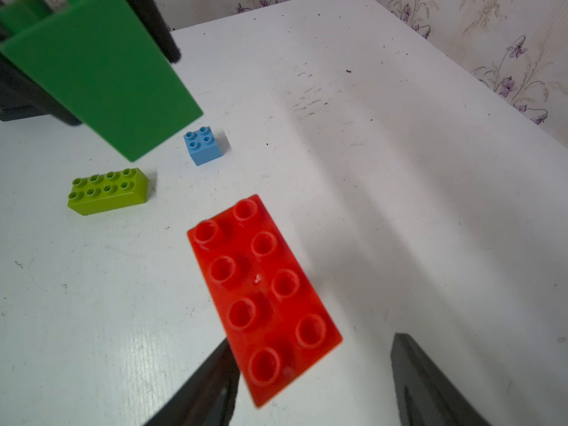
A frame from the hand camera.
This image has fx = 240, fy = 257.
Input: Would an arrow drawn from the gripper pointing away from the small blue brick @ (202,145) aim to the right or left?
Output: right
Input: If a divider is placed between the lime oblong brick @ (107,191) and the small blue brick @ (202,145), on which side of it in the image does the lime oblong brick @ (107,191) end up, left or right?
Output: left
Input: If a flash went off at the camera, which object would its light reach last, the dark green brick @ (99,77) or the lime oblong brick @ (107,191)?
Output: the lime oblong brick
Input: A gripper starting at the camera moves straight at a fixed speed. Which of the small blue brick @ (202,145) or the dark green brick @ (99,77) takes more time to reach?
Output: the small blue brick
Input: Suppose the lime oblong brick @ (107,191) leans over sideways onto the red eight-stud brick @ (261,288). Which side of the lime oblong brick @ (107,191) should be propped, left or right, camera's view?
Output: right
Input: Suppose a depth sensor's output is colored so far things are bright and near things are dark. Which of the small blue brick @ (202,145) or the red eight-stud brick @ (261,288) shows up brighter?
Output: the small blue brick
